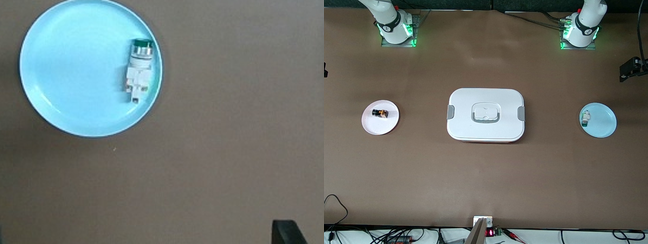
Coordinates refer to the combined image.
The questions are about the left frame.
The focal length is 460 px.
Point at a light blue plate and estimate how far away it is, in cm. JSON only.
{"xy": [70, 72], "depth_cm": 60.8}
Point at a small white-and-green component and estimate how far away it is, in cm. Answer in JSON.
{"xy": [140, 71], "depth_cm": 57.7}
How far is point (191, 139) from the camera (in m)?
0.630
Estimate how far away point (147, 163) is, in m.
0.637
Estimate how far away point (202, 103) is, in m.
0.620
